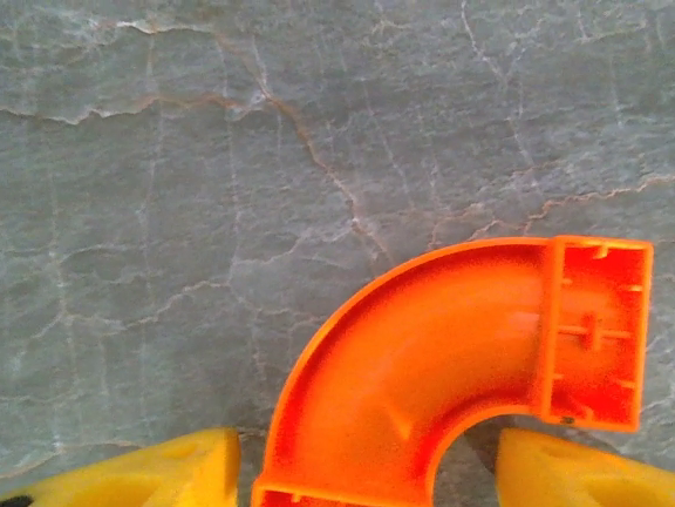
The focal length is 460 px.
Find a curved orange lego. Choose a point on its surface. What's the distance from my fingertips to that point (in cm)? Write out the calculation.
Where the fingertips would meet: pixel (369, 450), depth ≈ 9.3 cm
Curved orange lego: pixel (476, 331), depth ≈ 8.3 cm
Forward = object depth - fingertip depth = 8.3 - 9.3 = -1.0 cm
Right of the fingertips ≈ 1.9 cm
Down from the fingertips ≈ -2.5 cm
Total distance = √(forward² + right² + down²) = √((-1.0)² + 1.9² + (-2.5)²) = 3.3 cm
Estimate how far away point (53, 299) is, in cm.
10.7
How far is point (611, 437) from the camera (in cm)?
9.2
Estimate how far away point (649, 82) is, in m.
0.094
